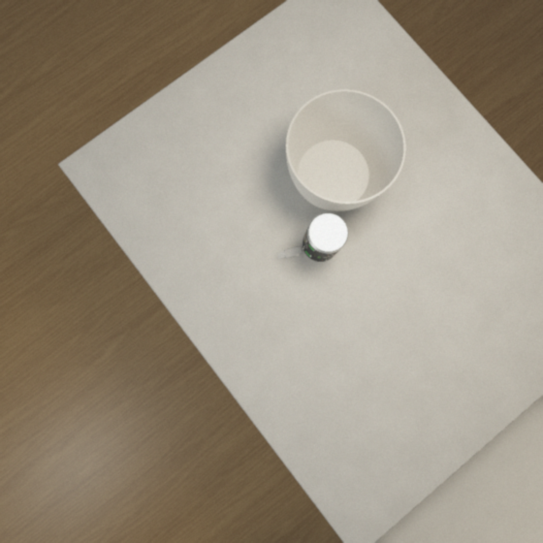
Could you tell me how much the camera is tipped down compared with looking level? Roughly 83 degrees.
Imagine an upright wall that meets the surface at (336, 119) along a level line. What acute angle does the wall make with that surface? Roughly 13 degrees.
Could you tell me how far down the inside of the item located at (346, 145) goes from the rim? Roughly 13.4 cm.
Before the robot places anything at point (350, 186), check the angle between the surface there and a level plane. Roughly 0 degrees.
